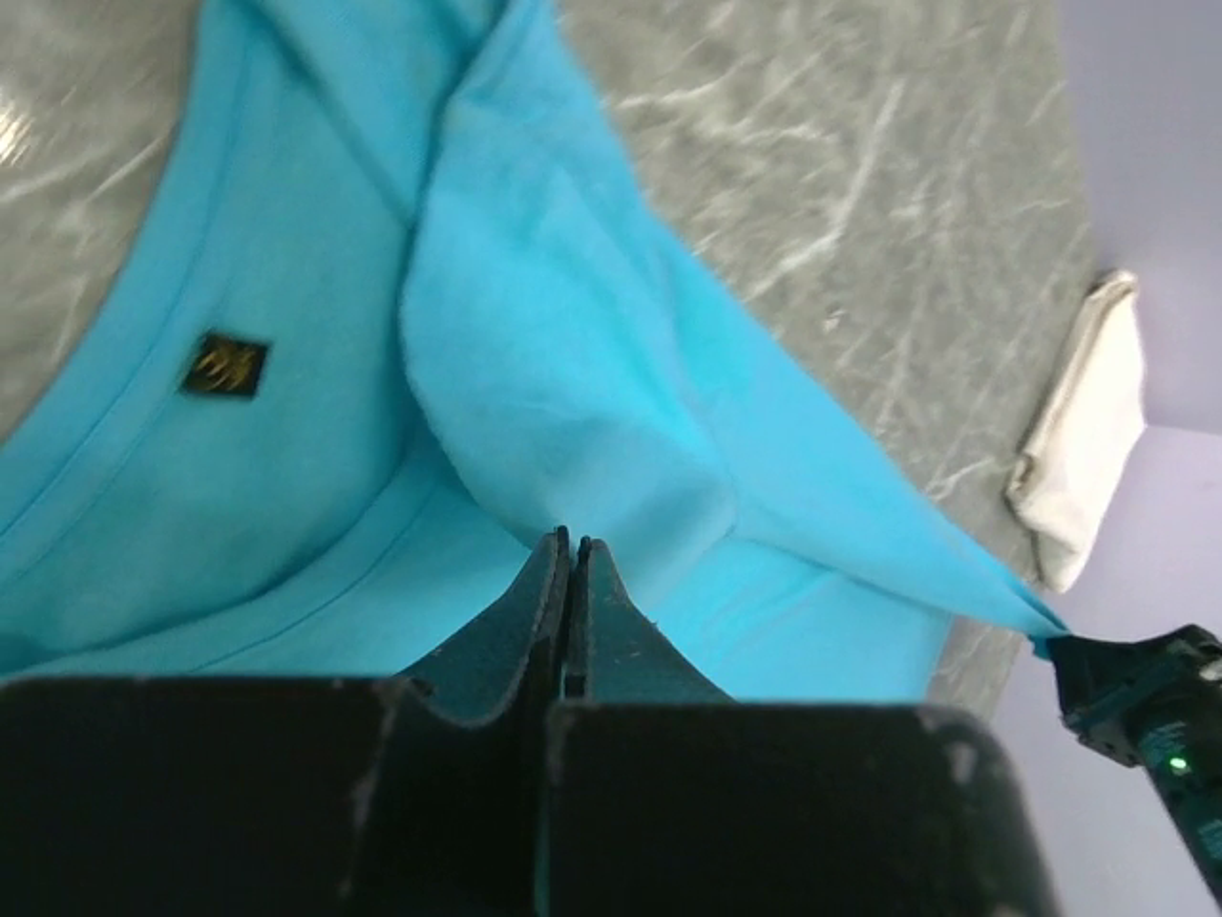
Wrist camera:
1. Please work out how wide the label is. (in centimetres) Digits only.
1.6
2. How far into the scene is the label, counting from the camera? (in centimetres) Digits only.
18.3
